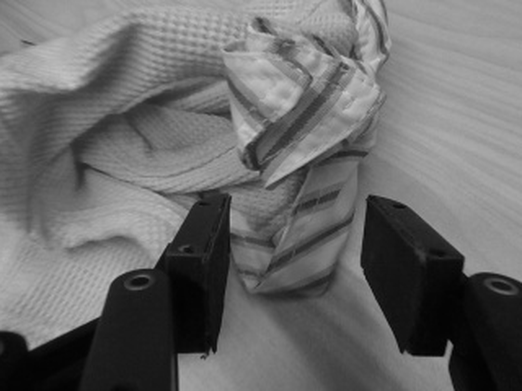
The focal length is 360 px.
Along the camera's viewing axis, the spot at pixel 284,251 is 0.12 metres out.
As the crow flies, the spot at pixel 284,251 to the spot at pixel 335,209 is 0.02 metres.
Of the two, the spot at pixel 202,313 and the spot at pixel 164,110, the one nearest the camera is the spot at pixel 202,313.
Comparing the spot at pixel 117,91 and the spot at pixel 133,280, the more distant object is the spot at pixel 117,91.
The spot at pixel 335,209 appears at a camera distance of 0.12 metres.
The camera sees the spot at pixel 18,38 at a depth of 0.22 metres.
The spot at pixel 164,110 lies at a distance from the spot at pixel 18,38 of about 0.14 metres.
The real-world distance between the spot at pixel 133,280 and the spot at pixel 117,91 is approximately 0.10 metres.
